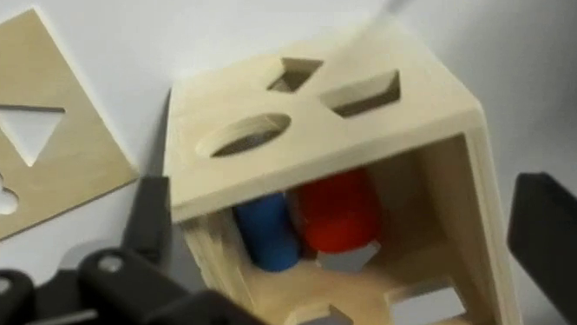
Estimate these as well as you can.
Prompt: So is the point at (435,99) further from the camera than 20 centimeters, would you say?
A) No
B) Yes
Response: B) Yes

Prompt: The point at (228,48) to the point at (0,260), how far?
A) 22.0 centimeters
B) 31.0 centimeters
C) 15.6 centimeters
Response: A) 22.0 centimeters

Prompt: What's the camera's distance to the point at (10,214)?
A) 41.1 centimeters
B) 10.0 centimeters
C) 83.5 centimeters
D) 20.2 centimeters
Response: A) 41.1 centimeters

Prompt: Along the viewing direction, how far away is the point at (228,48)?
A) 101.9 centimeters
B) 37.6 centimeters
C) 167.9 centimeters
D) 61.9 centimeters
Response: B) 37.6 centimeters

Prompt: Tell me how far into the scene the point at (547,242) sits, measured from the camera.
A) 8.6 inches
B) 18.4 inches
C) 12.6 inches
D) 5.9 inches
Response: D) 5.9 inches

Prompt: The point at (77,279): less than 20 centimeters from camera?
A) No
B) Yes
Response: B) Yes

